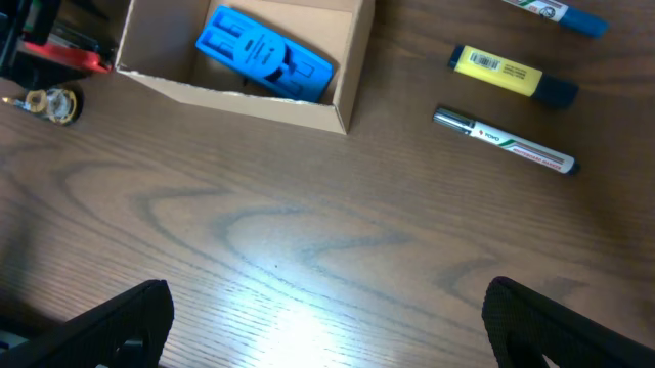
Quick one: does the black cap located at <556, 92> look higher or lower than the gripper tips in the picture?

In the picture, the black cap located at <556, 92> appears higher than the gripper tips.

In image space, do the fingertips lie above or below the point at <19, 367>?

The fingertips appear above the point at <19, 367> in the photo.

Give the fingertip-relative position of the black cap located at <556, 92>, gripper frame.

Reaching the black cap located at <556, 92> means the fingers travel 21.0 cm right, 2.1 cm up and 23.8 cm forward.

